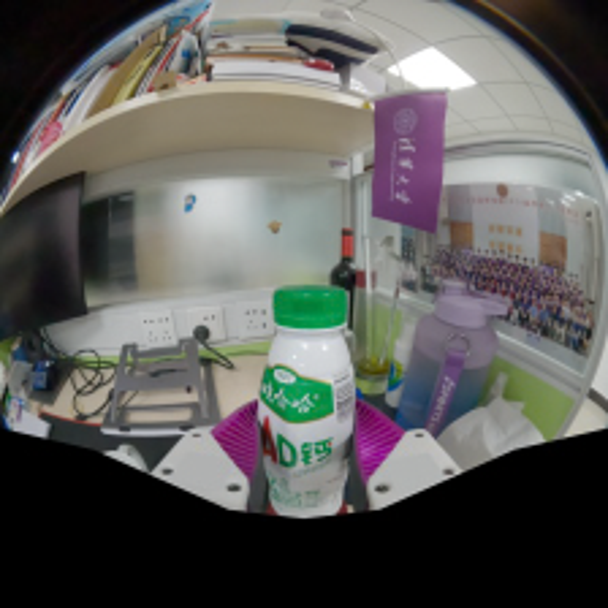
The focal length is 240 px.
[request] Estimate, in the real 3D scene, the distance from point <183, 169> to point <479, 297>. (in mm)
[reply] 579 millimeters
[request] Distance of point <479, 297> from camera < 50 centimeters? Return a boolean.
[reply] True
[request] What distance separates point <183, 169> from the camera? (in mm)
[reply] 408 millimeters
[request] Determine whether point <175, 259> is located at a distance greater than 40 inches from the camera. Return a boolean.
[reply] False
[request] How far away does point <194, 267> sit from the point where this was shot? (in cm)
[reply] 49.1 centimeters
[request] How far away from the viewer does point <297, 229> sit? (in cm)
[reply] 55.1 centimeters
